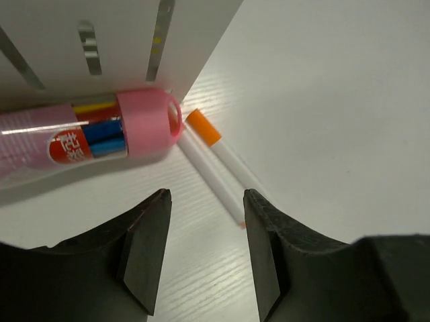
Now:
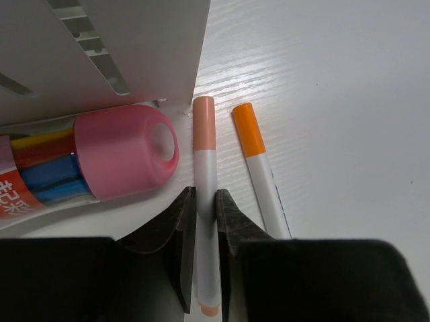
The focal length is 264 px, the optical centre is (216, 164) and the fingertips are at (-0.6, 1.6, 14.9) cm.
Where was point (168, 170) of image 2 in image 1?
[174, 137]
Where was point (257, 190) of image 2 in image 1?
[226, 161]
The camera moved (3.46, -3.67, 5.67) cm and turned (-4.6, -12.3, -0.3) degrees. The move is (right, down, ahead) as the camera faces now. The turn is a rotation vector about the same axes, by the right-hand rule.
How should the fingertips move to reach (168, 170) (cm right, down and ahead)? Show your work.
In image 1: (174, 137)
Lens distortion: small
With the camera's turn undone = (174, 137) rotated by (4.6, 12.3, 0.3) degrees = (231, 116)
Disparity in x = 231 - 168 = 63 px
Pixels from centre = 231 - 216 = 15 px
Depth = (focal length × move right - pixels from centre × move ahead) / disparity = (264 × 3.46 - 15 × 5.67) / 63 = (913.44 - 85.05) / 63 = 828.39 / 63 = 13.1 cm
Right of the camera = (x - centre x) × depth / focal length = (168 - 216) × 13.1 / 264 = -2.4 cm
Down from the camera = (y - centre y) × depth / focal length = (170 - 164) × 13.1 / 264 = 0.3 cm
Offset = (right, down, depth) - fingertips = (-2.4, 0.3, 13.1) - (-0.6, 1.6, 14.9) = (-1.8, -1.3, -1.8) cm
Between the fingers? no
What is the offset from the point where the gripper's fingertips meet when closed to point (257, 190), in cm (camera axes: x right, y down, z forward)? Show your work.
In image 1: (226, 161)
Lens distortion: small
With the camera's turn undone = (226, 161) rotated by (4.6, 12.3, 0.3) degrees = (284, 139)
Disparity in y = 139 - 190 = -51 px
Pixels from centre = 139 - 164 = -25 px
Depth = (focal length × move down - pixels from centre × move ahead) / disparity = (264 × (-3.67) - (-25) × 5.67) / (-51) = (-968.88 - (-141.75)) / (-51) = -827.13 / (-51) = 16.2 cm
Right of the camera = (x - centre x) × depth / focal length = (257 - 216) × 16.2 / 264 = 2.5 cm
Down from the camera = (y - centre y) × depth / focal length = (190 - 164) × 16.2 / 264 = 1.6 cm
Offset = (right, down, depth) - fingertips = (2.5, 1.6, 16.2) - (-0.6, 1.6, 14.9) = (3.1, 0.0, 1.3) cm
Between the fingers? maybe
